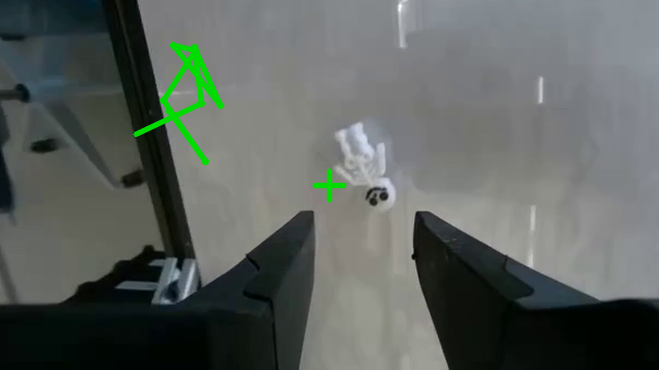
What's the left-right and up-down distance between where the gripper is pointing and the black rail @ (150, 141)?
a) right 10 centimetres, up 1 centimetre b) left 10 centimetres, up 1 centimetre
b) left 10 centimetres, up 1 centimetre
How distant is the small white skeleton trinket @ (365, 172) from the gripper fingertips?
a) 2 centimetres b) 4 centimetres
b) 4 centimetres
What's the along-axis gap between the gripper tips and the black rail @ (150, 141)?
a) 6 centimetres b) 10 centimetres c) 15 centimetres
a) 6 centimetres
